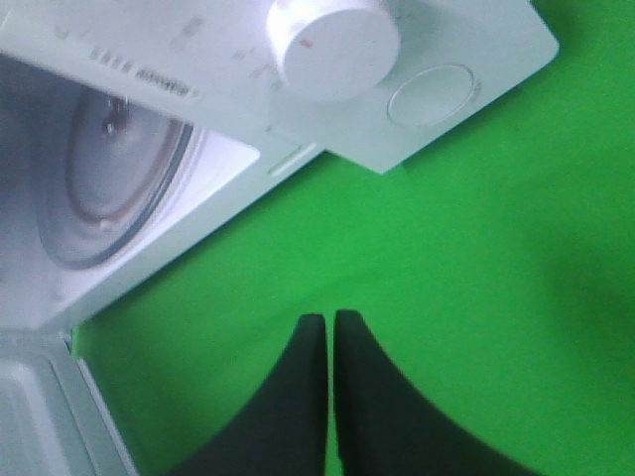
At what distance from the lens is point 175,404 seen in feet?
1.007

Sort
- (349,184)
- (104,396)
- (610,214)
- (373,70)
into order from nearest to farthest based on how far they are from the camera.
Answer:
(373,70), (610,214), (349,184), (104,396)

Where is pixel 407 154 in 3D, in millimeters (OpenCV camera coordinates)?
(40, -29, 224)

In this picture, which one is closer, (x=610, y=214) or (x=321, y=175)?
(x=610, y=214)

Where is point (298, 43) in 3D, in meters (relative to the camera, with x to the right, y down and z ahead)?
(-0.005, -0.049, 0.138)

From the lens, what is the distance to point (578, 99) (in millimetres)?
204

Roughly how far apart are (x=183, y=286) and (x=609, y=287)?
0.247 meters

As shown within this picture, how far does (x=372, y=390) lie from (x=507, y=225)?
0.491 ft

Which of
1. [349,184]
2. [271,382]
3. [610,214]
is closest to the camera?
[271,382]

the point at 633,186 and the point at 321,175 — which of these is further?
the point at 321,175

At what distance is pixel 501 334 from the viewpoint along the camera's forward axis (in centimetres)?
20.1

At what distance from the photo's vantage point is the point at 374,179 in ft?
0.841

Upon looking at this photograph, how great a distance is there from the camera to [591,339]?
18.2 centimetres

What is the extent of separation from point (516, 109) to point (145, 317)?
0.887ft

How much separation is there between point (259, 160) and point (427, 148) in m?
0.083

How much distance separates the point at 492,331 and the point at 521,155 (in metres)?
0.075

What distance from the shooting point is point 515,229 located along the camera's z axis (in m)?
0.207

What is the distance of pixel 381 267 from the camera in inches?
9.53

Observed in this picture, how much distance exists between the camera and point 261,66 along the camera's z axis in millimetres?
162

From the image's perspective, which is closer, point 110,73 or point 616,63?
point 110,73

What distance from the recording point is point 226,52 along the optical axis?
15.5 centimetres

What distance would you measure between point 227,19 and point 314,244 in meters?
0.148

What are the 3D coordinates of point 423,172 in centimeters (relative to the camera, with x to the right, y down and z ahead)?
(5.1, -2.3, 24.0)
